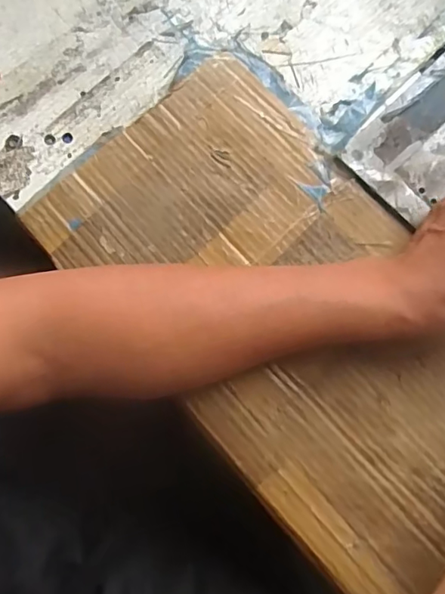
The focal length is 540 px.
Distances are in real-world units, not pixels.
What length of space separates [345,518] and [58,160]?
1.084 ft

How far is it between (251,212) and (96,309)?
5.87 inches

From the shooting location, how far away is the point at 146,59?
429mm

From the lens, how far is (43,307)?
324 millimetres

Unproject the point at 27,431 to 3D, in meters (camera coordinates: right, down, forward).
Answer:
(-0.161, 0.102, 0.465)

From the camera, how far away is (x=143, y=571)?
477mm

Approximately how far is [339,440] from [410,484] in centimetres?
5.3

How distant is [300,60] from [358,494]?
33.4cm

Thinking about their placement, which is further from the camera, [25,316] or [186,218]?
[186,218]

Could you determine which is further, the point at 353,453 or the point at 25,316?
the point at 353,453

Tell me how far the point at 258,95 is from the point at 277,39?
60 millimetres

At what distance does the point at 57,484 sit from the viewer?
1.541 feet

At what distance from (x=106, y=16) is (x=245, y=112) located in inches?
6.06

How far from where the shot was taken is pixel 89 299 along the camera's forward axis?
0.33m

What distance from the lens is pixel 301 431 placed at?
1.329 feet

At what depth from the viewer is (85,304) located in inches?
13.09

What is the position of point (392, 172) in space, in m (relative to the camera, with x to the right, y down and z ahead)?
(0.133, -0.101, 0.420)

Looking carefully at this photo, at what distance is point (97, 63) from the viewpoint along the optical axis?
1.398 feet

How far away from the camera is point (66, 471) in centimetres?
47.5

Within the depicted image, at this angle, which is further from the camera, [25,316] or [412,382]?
[412,382]

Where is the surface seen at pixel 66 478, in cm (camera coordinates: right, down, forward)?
(-12.9, 14.0, 47.4)
